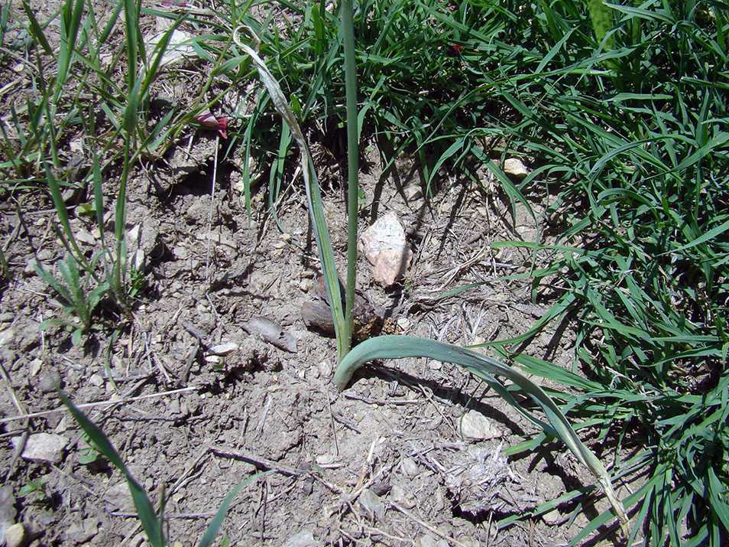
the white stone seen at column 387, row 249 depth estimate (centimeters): 39.7
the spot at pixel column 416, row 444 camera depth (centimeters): 35.0
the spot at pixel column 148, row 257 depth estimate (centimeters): 37.0
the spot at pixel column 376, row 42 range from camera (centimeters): 40.2
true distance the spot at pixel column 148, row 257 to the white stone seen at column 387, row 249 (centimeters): 13.9
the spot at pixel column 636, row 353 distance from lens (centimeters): 35.6
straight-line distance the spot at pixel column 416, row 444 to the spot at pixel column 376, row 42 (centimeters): 24.0
